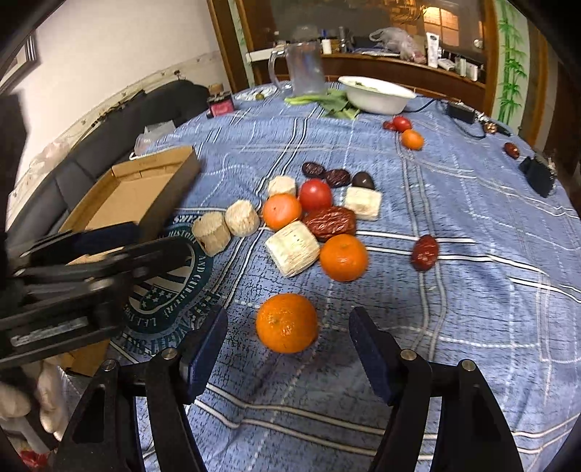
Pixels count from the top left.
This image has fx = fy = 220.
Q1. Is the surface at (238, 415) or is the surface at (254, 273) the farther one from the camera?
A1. surface at (254, 273)

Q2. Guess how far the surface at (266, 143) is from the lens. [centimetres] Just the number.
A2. 30.8

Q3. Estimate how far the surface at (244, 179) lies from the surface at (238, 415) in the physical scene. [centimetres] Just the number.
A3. 22.3

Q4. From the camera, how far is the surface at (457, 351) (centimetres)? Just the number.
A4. 10.5

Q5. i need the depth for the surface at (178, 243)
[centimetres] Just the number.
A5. 11.6

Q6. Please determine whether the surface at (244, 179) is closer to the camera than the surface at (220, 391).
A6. no

